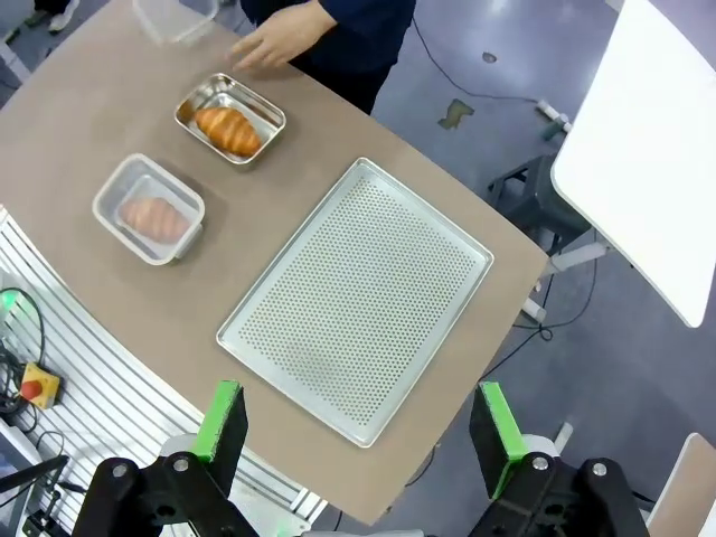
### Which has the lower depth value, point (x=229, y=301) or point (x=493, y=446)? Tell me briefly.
Point (x=493, y=446) sits closer.

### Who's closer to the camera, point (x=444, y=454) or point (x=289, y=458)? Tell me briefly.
Point (x=289, y=458) is closer to the camera.

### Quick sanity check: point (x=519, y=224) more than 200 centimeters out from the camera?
No

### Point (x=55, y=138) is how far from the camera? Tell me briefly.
Looks like 63.9 centimeters.

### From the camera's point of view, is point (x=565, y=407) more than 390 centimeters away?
No

